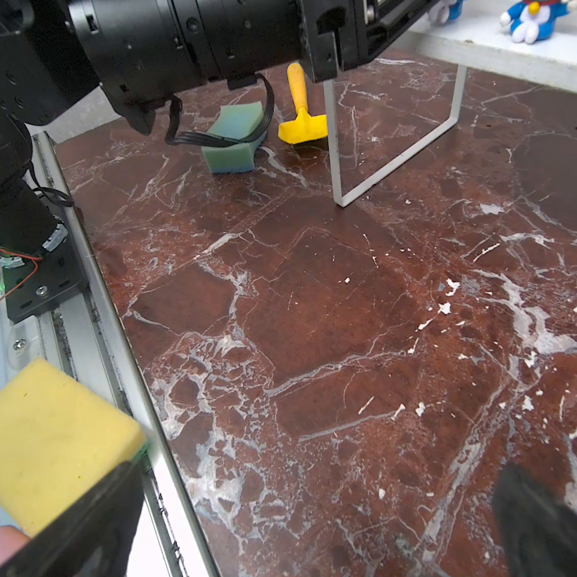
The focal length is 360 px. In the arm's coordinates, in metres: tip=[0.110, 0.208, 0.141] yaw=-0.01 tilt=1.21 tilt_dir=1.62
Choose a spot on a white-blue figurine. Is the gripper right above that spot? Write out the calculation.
White-blue figurine: pixel (541, 6)
Spot straight below the gripper: (347, 551)
Gap right in the image ≈ 0.122 m
Gap up in the image ≈ 0.181 m
Image right, in the arm's axes = (cos(yaw), sin(yaw)) = (cos(-0.01), sin(-0.01)) = (1.000, -0.010)
Image up, in the arm's axes = (-sin(yaw), cos(yaw)) = (0.010, 1.000)
Move = gap right · image right + gap up · image up = 0.122 · (1.000, -0.010) + 0.181 · (0.010, 1.000) = (0.124, 0.180) m
Goal = tip + move = (0.110, 0.208) + (0.124, 0.180) = (0.234, 0.388) m
Distance to move = √(0.124² + 0.180²) = 0.219 m
Lined up (within 0.02 m)? 0.219 ≥ 0.02, so no
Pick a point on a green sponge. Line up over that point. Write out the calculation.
Green sponge: pixel (239, 118)
Spot straight below the gripper: (347, 551)
Gap right in the image ≈ -0.104 m
Gap up in the image ≈ 0.426 m
Image right, in the arm's axes = (cos(yaw), sin(yaw)) = (cos(-0.01), sin(-0.01)) = (1.000, -0.010)
Image up, in the arm's axes = (-sin(yaw), cos(yaw)) = (0.010, 1.000)
Move = gap right · image right + gap up · image up = -0.104 · (1.000, -0.010) + 0.426 · (0.010, 1.000) = (-0.100, 0.427) m
Goal = tip + move = (0.110, 0.208) + (-0.100, 0.427) = (0.010, 0.635) m
Distance to move = √((-0.100)² + 0.427²) = 0.439 m
Lined up before moving (within 0.02 m)? 0.439 ≥ 0.02, so no
